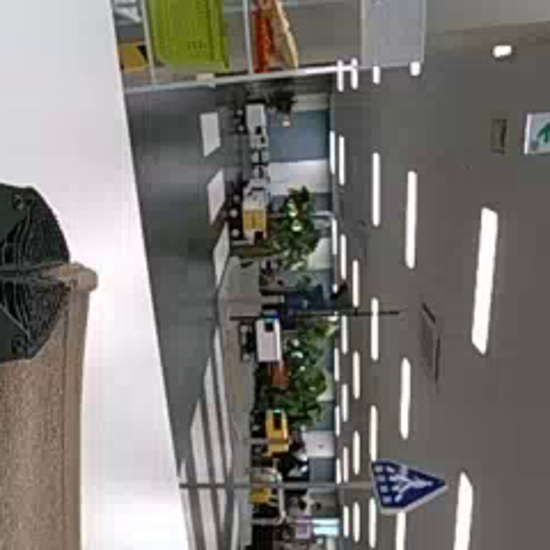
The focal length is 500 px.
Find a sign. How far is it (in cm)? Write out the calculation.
Location: (406, 486)
Edges: (374, 488), (445, 488)
Apparent span = 445 − 374 = 71 px
Physical span ≈ 47.8 cm
Distance = focal length × physical span ÷ apparent span = 500 × 47.8 ÷ 71 = 336.6 cm
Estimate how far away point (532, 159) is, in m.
3.36
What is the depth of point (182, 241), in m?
4.97
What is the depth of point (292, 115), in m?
11.11
